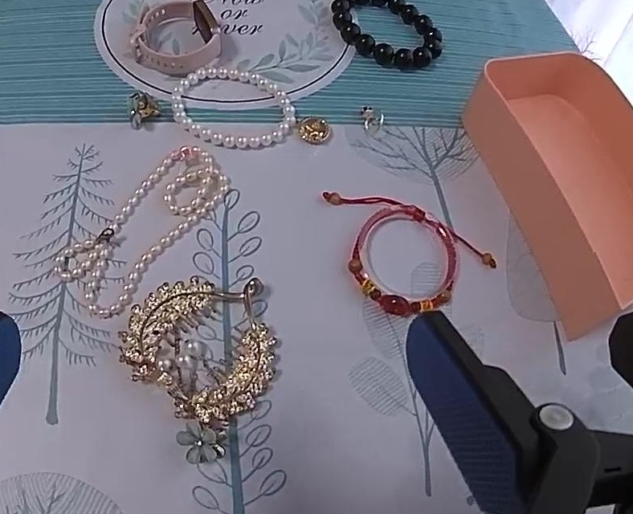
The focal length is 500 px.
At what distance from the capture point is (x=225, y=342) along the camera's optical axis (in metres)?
0.235

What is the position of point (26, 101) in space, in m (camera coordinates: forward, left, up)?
(0.274, 0.191, 0.100)

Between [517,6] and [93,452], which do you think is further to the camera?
[517,6]

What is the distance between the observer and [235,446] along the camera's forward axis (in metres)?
0.215

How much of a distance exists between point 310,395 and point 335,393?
0.012 m

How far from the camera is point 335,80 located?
0.324 m

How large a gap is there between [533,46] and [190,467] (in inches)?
16.39

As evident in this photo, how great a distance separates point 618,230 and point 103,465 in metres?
0.345

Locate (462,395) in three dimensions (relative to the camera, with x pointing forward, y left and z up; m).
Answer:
(0.096, -0.031, -0.029)

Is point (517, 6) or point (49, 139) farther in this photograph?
point (517, 6)

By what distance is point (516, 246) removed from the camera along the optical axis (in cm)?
28.9

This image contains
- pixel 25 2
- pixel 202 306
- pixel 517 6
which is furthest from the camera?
pixel 517 6

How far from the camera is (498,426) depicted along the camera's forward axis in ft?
0.268

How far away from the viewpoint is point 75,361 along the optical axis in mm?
216

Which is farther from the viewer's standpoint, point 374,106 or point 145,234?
point 374,106

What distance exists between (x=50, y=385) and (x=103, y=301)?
0.051m

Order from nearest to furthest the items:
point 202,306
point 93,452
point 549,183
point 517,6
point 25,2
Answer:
point 93,452
point 202,306
point 549,183
point 25,2
point 517,6

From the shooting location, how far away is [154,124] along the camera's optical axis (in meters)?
0.283

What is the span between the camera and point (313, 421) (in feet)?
0.743

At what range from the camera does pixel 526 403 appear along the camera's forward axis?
86mm

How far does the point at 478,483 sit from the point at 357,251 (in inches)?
7.31

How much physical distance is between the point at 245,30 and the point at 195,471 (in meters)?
0.295

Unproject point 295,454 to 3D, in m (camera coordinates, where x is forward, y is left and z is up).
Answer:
(0.218, 0.006, -0.093)
